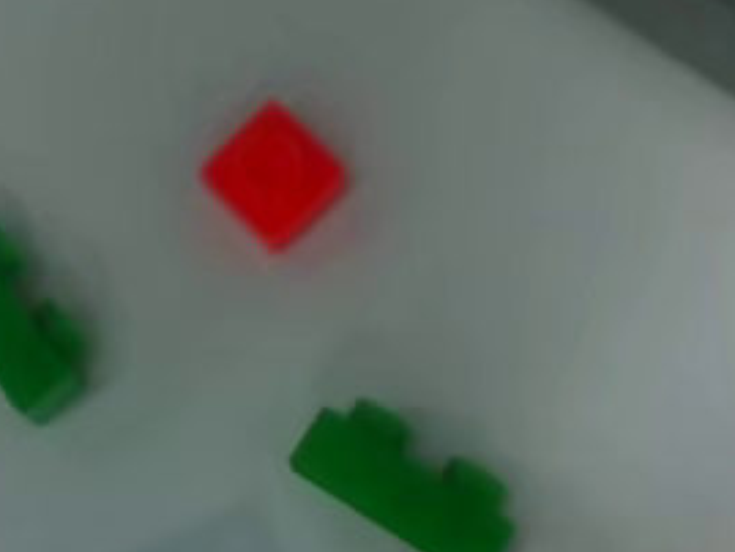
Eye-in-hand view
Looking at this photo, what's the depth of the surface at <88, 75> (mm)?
approximately 254 mm
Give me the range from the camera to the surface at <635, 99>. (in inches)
approximately 10.0 in
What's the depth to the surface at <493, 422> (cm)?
approximately 24.5 cm
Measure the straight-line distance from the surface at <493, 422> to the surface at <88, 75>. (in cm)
approximately 8.1 cm
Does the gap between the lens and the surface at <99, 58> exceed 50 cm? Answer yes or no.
no
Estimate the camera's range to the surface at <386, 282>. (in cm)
approximately 24.9 cm
